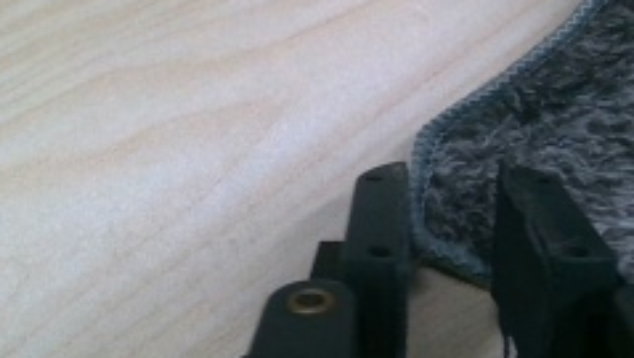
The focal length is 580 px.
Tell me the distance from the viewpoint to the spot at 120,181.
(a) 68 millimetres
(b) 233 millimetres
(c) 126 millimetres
(c)
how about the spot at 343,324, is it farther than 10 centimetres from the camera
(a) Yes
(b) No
(b)
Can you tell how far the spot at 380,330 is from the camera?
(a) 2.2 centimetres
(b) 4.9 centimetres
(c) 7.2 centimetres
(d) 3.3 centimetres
(c)
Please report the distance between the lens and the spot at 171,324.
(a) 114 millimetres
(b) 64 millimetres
(a)
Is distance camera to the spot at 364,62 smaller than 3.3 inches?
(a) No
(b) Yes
(a)
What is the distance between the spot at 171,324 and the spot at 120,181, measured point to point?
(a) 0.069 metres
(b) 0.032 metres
(b)
